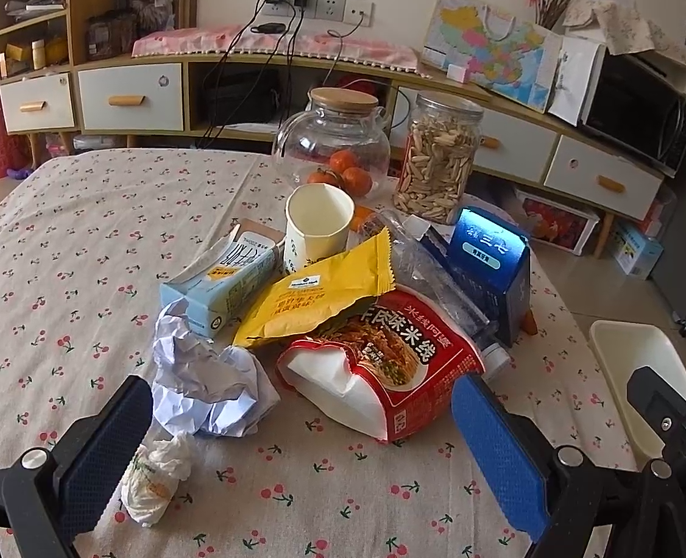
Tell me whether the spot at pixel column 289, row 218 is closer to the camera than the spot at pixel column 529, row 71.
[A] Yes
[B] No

[A] Yes

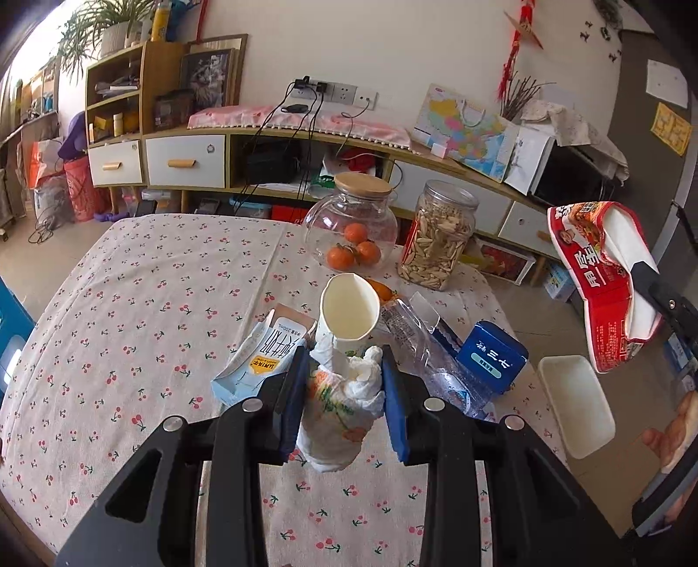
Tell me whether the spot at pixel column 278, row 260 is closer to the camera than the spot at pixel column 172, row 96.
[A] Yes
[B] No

[A] Yes

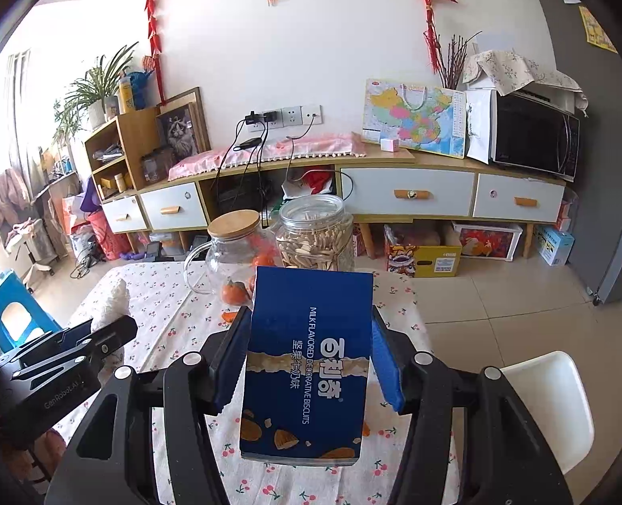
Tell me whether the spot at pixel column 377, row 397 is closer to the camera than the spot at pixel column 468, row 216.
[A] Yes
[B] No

[A] Yes

